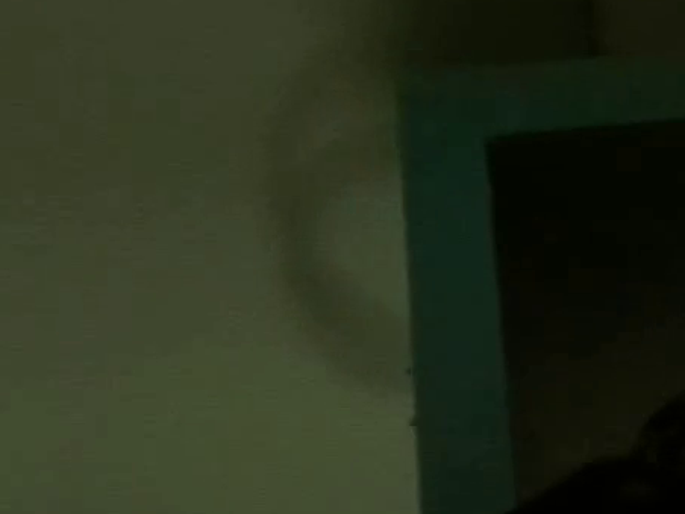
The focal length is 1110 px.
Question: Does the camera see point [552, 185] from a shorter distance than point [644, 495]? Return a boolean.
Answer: False

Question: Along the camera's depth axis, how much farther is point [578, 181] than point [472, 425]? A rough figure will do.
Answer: ~27 mm

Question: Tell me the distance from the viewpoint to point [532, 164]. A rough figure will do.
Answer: ~180 mm

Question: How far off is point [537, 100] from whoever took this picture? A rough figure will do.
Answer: ~173 mm

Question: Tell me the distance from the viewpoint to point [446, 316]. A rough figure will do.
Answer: ~165 mm

